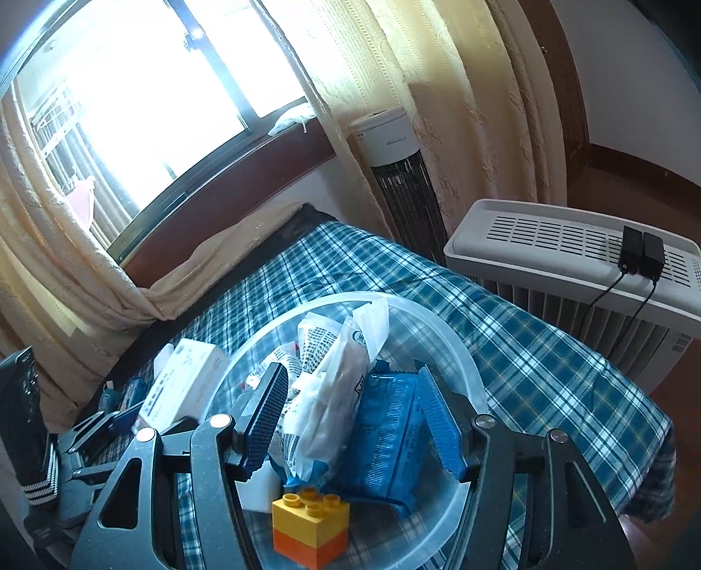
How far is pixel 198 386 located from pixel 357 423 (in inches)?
4.41

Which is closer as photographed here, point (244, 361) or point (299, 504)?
point (299, 504)

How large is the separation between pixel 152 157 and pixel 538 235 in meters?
0.89

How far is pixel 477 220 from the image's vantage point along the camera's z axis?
47.6 cm

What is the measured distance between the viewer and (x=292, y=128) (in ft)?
1.64

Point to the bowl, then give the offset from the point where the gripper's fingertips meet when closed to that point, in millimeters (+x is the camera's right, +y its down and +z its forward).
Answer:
[473,376], offset (65, 6, 2)

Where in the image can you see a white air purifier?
(569,262)

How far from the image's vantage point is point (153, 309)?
43.7 cm

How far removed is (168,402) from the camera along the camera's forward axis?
0.495ft

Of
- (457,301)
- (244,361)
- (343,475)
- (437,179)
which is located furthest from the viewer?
(437,179)

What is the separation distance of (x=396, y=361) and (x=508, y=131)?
860mm

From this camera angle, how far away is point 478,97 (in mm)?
531

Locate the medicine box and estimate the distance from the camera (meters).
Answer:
(184,386), 0.157 meters

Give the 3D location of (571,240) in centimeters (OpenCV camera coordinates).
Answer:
(36.8, -9.5, 33.3)

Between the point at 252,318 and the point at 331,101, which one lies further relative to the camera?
the point at 331,101

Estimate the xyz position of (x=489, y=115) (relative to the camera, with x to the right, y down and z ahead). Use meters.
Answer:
(0.400, -0.526, 0.576)

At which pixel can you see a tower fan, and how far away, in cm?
(403, 175), 50.9 cm

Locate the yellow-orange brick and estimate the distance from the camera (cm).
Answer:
[311,526], 9.7 cm

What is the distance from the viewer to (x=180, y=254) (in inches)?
19.77

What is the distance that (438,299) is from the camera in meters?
0.22

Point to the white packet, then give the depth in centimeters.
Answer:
[332,394], 15.0 centimeters

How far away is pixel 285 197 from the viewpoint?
0.58 meters

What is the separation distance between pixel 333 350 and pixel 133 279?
569mm
